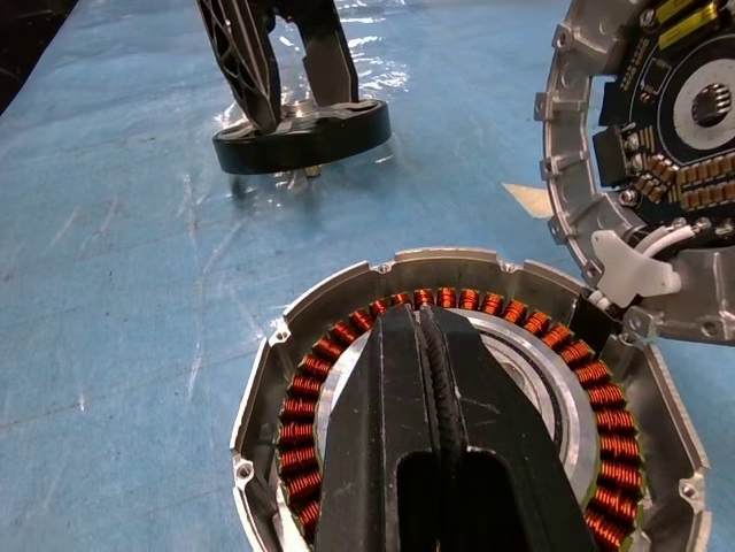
**Is the separation between point 438,342 and the camera under 17 cm? Return a boolean.**
true

**What depth does the camera see point 44,98 at?**
Estimated at 34.3 cm.

**Does this frame include the motor housing? Return a boolean.**
true

